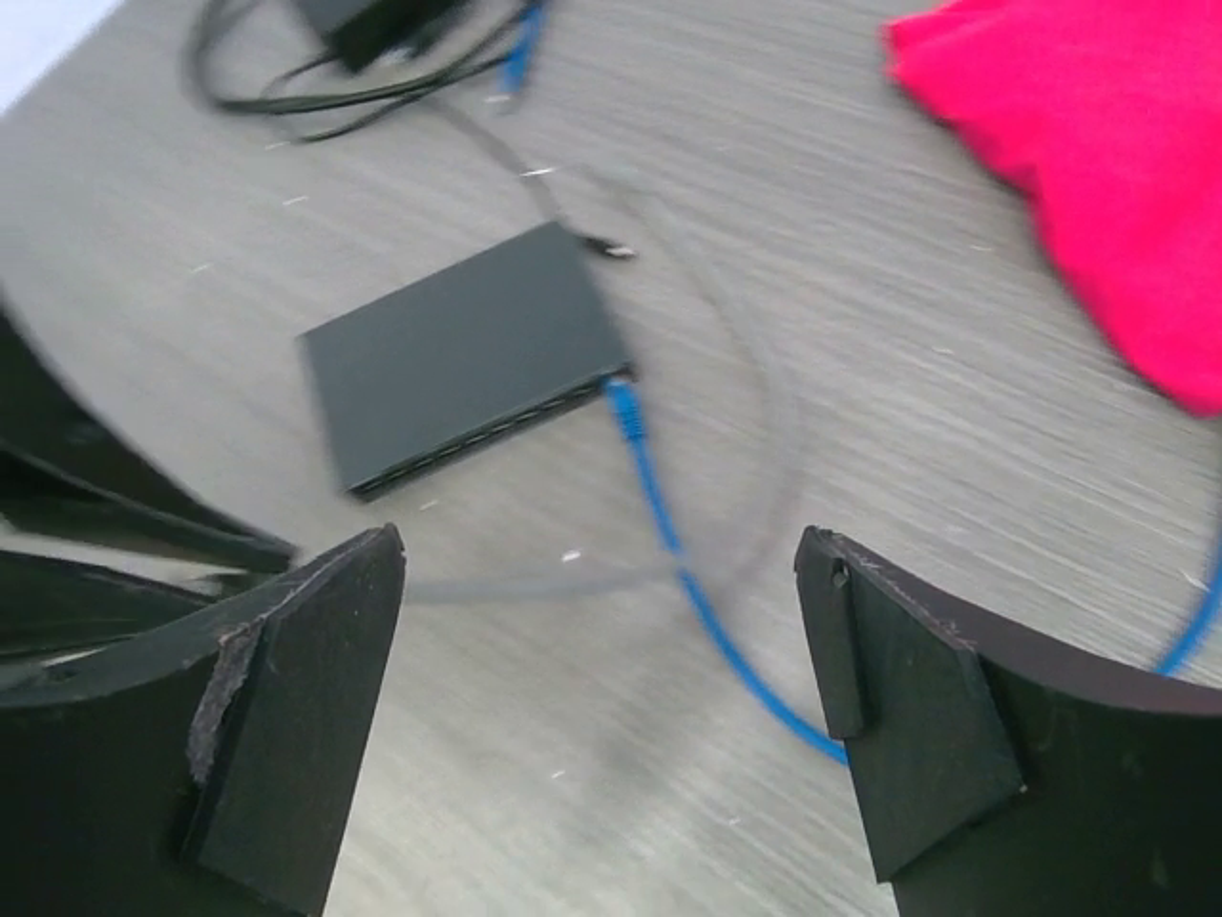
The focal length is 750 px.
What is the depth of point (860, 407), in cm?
35.9
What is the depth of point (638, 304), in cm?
40.1
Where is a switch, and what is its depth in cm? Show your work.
Position in the image: (470, 354)
Opposite edges: (324, 422), (600, 295)
Size in pixels = √((600 - 324)² + (422 - 295)²) = 304 px
Actual size ≈ 15.4 cm
Distance from the camera = focal length · actual size / size in pixels = 750 · 15.4 / 304 = 38.0 cm
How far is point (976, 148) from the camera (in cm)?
39.0
